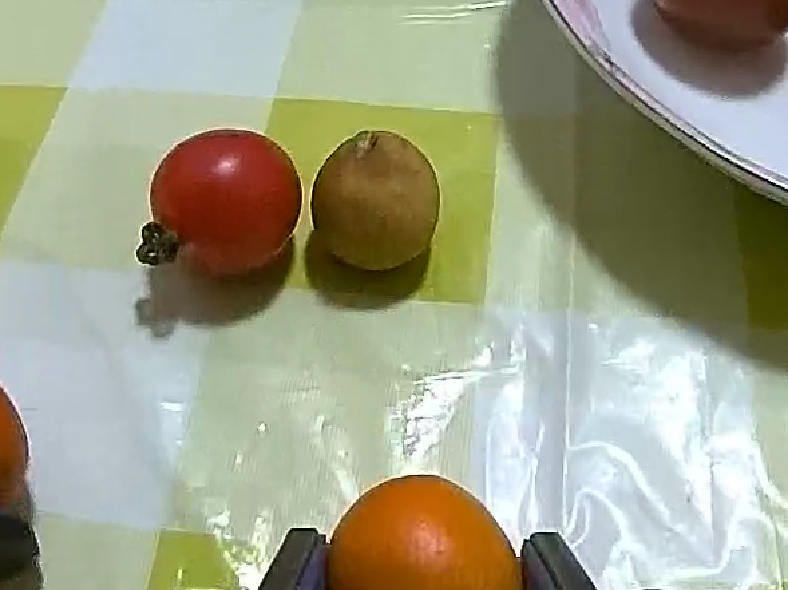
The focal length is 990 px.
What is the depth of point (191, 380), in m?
0.193
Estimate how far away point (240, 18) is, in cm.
25.4
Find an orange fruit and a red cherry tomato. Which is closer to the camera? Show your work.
Orange fruit: at (424, 578), depth ≈ 13.4 cm
Red cherry tomato: at (224, 191), depth ≈ 19.1 cm
Comparison: 13.4 < 19.1
Answer: orange fruit
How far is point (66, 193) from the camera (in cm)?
21.9
